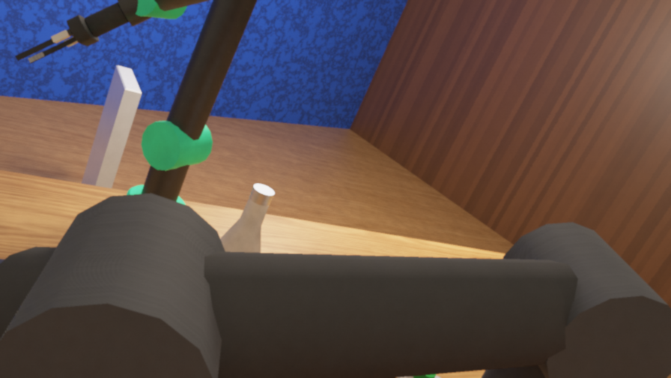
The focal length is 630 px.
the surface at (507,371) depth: 52.4cm
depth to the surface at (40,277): 31.2cm
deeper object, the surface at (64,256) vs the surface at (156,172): the surface at (156,172)
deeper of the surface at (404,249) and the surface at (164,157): the surface at (404,249)
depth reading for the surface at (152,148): 106.4cm
